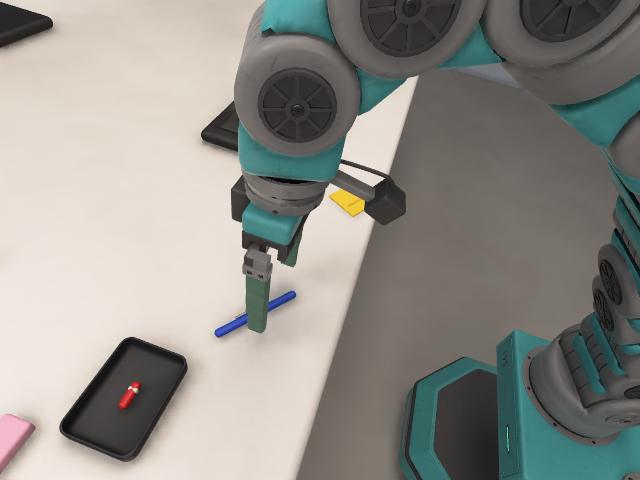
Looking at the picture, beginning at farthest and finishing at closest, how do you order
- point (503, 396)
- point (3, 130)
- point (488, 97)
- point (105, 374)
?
1. point (488, 97)
2. point (503, 396)
3. point (3, 130)
4. point (105, 374)

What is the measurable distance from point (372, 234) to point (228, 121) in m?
1.022

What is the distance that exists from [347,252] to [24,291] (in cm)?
37.7

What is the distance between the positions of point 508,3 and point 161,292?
410 mm

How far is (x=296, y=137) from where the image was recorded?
21.4 cm

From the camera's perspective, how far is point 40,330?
38.0 cm

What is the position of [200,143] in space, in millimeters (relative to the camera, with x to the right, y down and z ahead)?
(-200, -162, 625)

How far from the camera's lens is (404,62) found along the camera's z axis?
0.608 ft

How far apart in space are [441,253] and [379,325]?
18.65 inches

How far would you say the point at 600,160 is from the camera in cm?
230.8

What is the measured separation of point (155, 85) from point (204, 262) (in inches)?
17.76

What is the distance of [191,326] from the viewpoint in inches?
16.09

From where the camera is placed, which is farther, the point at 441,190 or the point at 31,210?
the point at 441,190

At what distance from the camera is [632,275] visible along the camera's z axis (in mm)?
401

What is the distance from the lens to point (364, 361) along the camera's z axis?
118.6 centimetres

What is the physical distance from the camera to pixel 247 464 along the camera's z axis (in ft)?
1.087

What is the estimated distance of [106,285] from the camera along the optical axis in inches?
16.74

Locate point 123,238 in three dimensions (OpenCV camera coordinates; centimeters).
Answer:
(-24.9, -0.2, 47.2)

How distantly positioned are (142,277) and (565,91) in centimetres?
43.5

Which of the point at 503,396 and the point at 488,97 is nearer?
the point at 503,396

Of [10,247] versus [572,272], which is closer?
[10,247]

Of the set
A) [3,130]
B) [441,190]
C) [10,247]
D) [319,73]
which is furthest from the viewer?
[441,190]

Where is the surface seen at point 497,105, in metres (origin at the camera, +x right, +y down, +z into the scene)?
(1.238, -0.938, 2.602)
